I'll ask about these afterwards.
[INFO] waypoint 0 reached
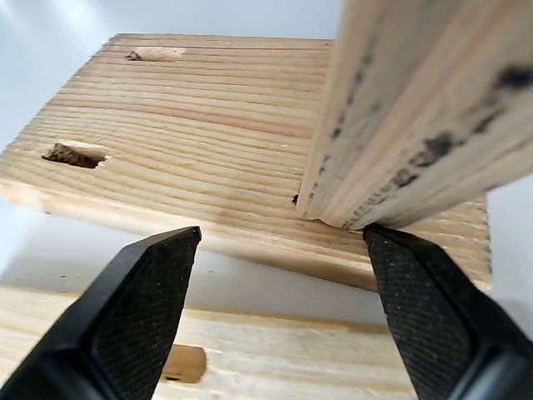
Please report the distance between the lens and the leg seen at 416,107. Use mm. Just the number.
45
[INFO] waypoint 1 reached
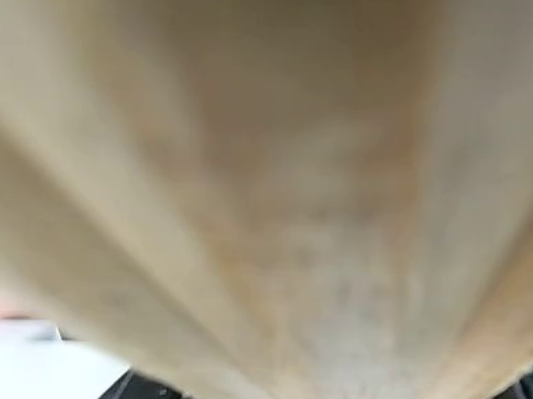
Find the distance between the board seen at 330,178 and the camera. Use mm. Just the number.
42
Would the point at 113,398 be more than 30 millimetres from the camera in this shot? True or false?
True.
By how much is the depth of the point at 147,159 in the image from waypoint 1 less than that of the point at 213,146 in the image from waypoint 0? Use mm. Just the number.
89
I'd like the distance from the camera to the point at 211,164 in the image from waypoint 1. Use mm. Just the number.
44
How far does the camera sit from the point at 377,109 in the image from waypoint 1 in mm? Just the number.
39
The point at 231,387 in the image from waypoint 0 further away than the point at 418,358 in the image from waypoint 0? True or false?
True.
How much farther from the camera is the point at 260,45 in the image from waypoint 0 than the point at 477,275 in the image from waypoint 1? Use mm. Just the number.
132
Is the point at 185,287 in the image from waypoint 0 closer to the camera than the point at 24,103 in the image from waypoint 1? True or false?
False.
